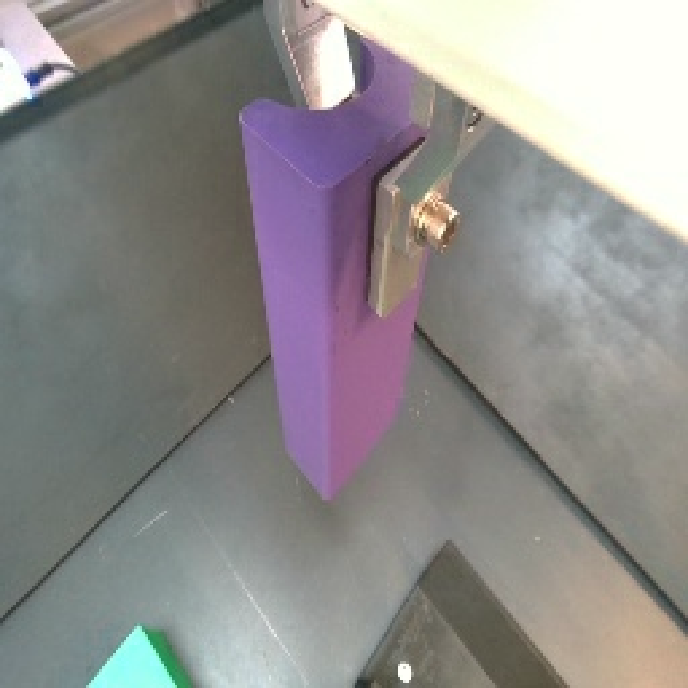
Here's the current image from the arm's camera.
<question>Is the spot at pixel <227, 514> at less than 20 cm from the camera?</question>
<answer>no</answer>
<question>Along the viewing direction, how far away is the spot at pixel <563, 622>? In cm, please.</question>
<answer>35.1 cm</answer>
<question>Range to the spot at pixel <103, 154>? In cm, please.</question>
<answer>31.0 cm</answer>
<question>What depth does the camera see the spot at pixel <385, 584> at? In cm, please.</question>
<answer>35.0 cm</answer>
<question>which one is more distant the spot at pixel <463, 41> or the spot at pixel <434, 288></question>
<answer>the spot at pixel <434, 288></answer>
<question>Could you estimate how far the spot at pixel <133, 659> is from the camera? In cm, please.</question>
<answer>27.1 cm</answer>
